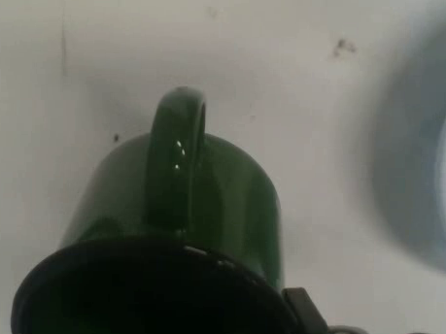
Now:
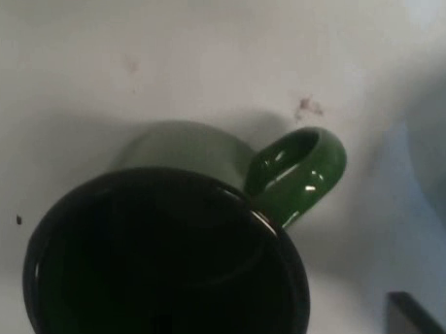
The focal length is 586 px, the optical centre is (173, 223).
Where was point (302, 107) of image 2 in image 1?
[340, 46]
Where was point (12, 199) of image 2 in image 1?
[113, 118]
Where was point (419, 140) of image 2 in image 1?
[429, 74]
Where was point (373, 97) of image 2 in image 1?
[394, 38]
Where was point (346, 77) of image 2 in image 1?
[374, 22]
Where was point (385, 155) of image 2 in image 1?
[403, 86]
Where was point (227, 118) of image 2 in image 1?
[282, 54]
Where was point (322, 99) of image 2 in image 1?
[355, 39]
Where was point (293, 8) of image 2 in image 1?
out of view
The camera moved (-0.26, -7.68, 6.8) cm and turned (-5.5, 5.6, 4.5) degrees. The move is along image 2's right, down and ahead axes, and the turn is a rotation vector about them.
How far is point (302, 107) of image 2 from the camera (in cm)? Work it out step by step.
Same point in image 1: (340, 46)
Lens distortion: small
With the camera's turn undone = (340, 46) rotated by (5.5, -5.6, -4.5) degrees = (268, -23)
Parallax in y = -23 - 107 = -130 px
Pixels from centre = -23 - 223 = -246 px
Depth = (focal length · move down - pixels from centre · move ahead) / parallax = (586 · (-7.68) - (-246) · 6.8) / (-130) = (-4500.48 - (-1672.8)) / (-130) = -2827.68 / (-130) = 21.8 cm
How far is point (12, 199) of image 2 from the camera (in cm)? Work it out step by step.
Same point in image 1: (113, 118)
Lens distortion: small
With the camera's turn undone = (113, 118) rotated by (5.5, -5.6, -4.5) degrees = (42, 64)
Parallax in y = 64 - 199 = -135 px
Pixels from centre = 64 - 223 = -159 px
Depth = (focal length · move down - pixels from centre · move ahead) / parallax = (586 · (-7.68) - (-159) · 6.8) / (-135) = (-4500.48 - (-1081.2)) / (-135) = -3419.28 / (-135) = 25.3 cm
